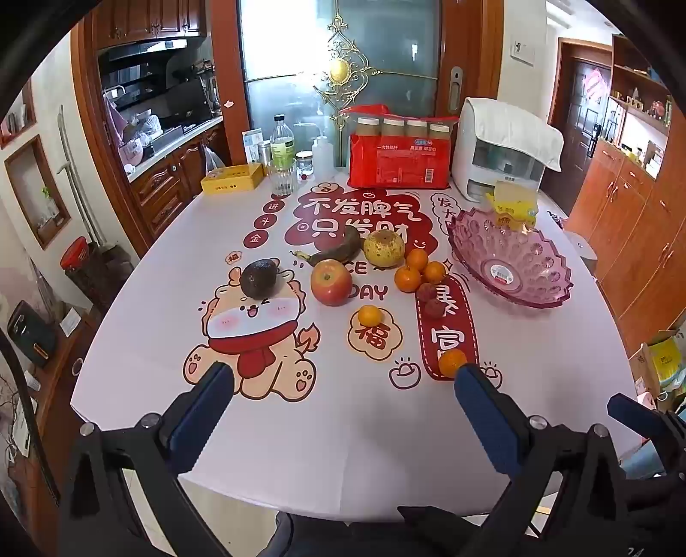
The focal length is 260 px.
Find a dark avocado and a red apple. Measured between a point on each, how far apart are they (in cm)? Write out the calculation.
Dark avocado: at (258, 279), depth ~ 40.4 cm
Red apple: at (329, 281), depth ~ 39.4 cm
Difference in the image plane ~ 11.5 cm
Depth difference = 40.4 - 39.4 = 1.0 cm
Total distance = sqrt(difference in the image plane**2 + depth difference**2) = sqrt(11.5**2 + 1.0**2) = 11.5 cm
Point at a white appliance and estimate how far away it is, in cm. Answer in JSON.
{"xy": [506, 144], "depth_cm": 47.5}
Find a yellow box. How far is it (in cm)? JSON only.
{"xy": [244, 177], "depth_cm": 67.9}
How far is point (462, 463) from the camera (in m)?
0.251
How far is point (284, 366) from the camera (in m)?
0.352
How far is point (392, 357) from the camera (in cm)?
35.9
